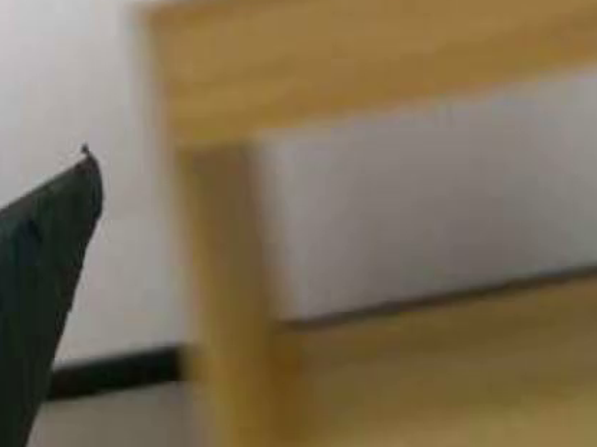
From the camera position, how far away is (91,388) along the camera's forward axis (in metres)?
1.192

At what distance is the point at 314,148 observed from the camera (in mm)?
1096

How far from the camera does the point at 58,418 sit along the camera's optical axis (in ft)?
3.708

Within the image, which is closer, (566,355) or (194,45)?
(194,45)

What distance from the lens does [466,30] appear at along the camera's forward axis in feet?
1.729

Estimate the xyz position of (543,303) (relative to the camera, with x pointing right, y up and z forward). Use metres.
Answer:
(0.323, -0.080, 0.911)

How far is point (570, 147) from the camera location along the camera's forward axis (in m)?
1.090

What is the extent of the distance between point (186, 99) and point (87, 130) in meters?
0.599

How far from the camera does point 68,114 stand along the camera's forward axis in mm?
1090

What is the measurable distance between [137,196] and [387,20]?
2.236 feet

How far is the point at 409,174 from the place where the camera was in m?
1.109

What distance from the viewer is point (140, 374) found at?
1190 mm

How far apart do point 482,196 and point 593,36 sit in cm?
59.6

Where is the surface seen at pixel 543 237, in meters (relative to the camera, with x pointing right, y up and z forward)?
(0.401, -0.017, 1.127)

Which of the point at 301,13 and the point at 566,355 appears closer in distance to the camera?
the point at 301,13

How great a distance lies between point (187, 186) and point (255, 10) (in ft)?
0.471

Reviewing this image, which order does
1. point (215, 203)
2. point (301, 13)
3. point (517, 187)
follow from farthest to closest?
1. point (517, 187)
2. point (215, 203)
3. point (301, 13)

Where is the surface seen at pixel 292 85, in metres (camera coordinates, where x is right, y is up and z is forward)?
(-0.005, 0.081, 0.543)

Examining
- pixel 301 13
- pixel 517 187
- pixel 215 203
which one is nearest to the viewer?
pixel 301 13

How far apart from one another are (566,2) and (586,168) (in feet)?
2.092

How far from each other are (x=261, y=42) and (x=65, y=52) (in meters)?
0.630

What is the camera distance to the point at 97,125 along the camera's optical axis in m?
1.094

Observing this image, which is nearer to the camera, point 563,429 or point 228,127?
point 228,127
